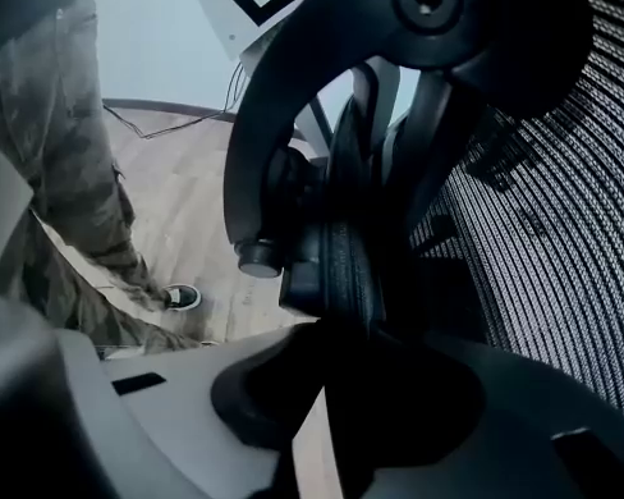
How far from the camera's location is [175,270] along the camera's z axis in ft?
2.842

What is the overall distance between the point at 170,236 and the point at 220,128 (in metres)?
0.991

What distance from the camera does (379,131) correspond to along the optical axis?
140mm

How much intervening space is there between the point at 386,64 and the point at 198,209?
116.4cm

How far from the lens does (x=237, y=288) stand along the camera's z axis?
917mm

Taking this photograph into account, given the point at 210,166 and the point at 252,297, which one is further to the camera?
the point at 210,166

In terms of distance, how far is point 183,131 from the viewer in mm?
1245

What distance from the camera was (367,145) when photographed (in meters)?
0.144

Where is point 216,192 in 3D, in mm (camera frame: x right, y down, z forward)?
(-582, -326, 1102)

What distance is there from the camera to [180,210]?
0.995m

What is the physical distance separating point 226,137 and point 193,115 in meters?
0.477

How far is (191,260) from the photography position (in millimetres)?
909

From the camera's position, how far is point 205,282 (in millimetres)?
886

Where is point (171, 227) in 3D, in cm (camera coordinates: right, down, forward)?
(-74.9, -9.8, 94.4)

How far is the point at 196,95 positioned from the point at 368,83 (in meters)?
1.919

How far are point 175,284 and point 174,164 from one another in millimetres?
801

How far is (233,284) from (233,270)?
2.76 inches

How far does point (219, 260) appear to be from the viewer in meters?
0.949

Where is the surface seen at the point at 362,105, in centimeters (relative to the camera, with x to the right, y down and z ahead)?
(3.8, -11.8, 12.9)

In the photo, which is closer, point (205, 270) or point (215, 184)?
point (205, 270)
